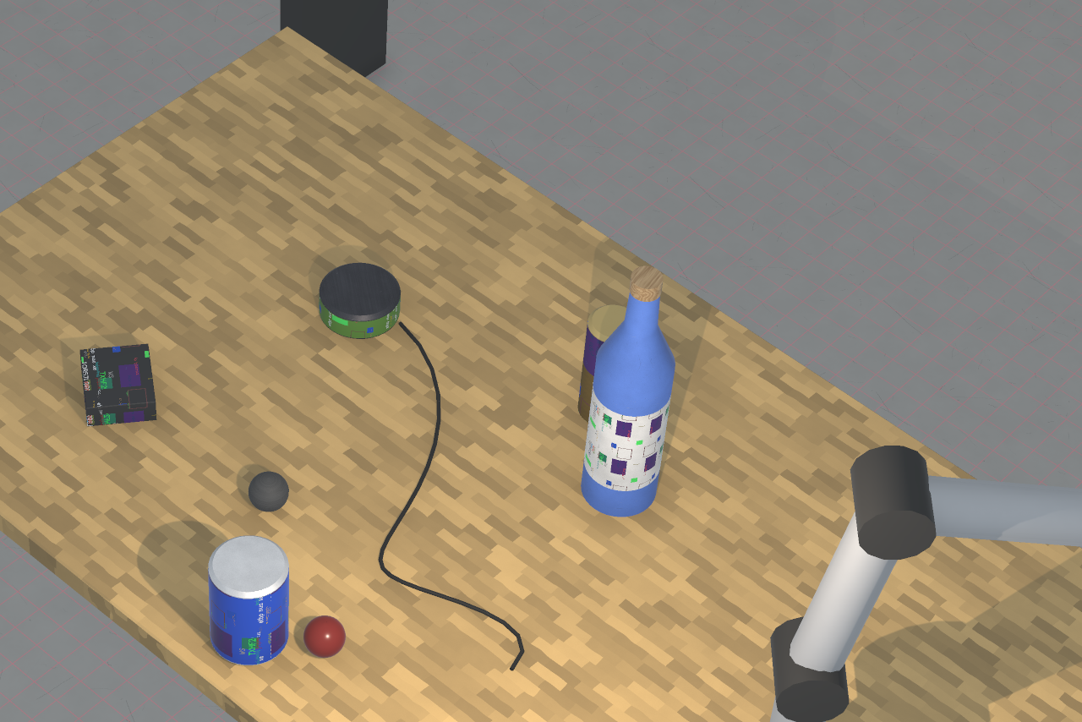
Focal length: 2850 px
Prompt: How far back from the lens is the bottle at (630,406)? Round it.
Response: 2.7 m

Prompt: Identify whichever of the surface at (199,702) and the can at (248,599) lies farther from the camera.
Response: the surface at (199,702)

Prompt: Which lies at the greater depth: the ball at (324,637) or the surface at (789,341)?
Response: the surface at (789,341)

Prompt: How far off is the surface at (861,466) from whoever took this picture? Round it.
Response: 2.3 m

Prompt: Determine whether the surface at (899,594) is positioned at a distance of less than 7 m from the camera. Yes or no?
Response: yes

